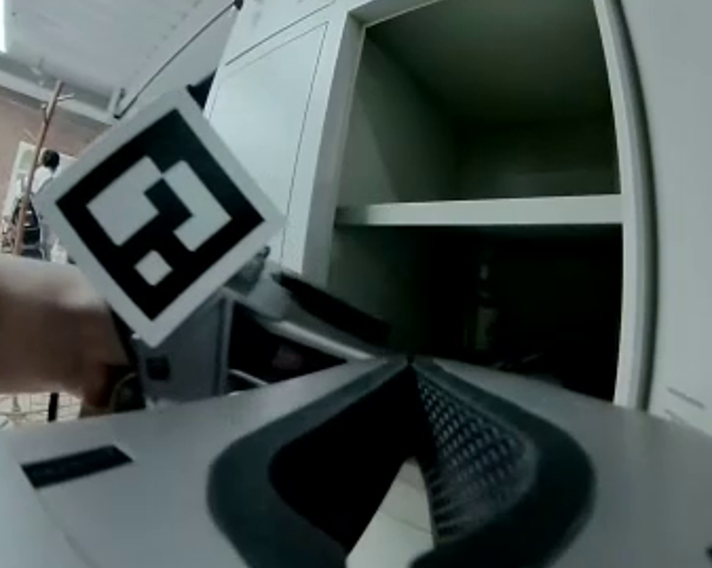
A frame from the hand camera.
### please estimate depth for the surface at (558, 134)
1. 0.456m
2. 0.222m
1.

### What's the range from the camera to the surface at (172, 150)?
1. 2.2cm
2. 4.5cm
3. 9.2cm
3.

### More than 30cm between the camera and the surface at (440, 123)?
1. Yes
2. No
1.

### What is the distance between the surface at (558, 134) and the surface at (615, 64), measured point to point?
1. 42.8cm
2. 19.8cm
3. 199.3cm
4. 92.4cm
1.

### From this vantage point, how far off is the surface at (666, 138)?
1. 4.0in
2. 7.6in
1.

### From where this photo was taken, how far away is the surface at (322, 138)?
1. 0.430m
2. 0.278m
2.

